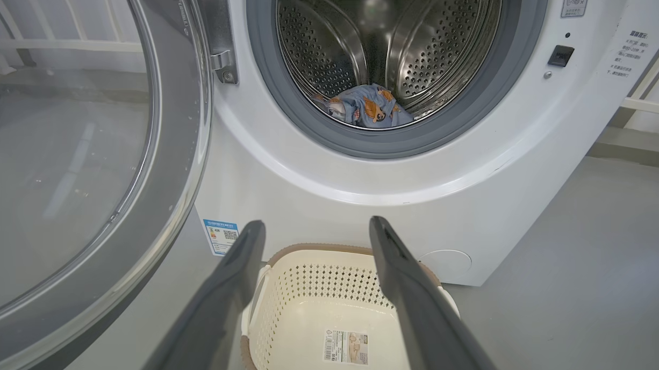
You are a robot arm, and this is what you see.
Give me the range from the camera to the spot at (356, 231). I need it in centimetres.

It's about 46.3 centimetres away.

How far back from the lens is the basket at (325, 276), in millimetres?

About 491 millimetres from the camera.

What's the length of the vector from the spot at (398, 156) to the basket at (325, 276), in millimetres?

Somewhere around 261 millimetres.

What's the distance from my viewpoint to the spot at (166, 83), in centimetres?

21.7 centimetres from the camera.

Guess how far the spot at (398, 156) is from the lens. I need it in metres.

About 0.384 metres.

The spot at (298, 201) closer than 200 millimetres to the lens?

no

